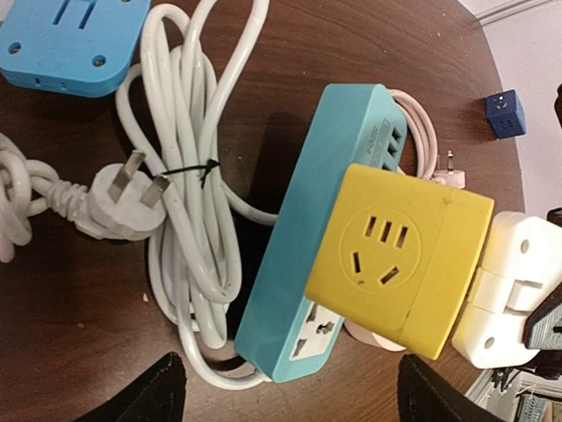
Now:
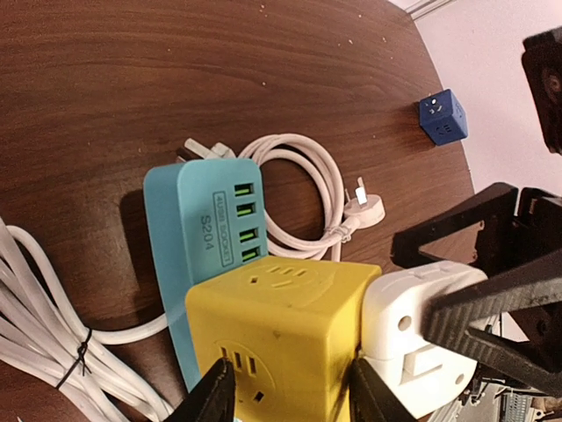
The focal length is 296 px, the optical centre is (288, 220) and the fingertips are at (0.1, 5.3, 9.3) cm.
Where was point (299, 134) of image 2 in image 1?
[412, 97]
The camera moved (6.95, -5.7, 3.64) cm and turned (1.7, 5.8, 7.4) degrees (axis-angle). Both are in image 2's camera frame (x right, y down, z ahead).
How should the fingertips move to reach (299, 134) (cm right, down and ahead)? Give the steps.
Match in image 1: (412, 97)
Lens distortion: too large to triangulate
Depth ≈ 22.8 cm
Right of the camera = (x − centre x) × depth / focal length = (299 − 288) × 22.8 / 296 = 0.8 cm
Down from the camera = (y − centre y) × depth / focal length = (134 − 220) × 22.8 / 296 = -6.6 cm
Offset = (right, down, depth) − fingertips = (0.8, -6.6, 22.8) − (0.1, 5.3, 9.3) = (0.7, -11.9, 13.5) cm
If I closed now, would that point be between the fingertips? no
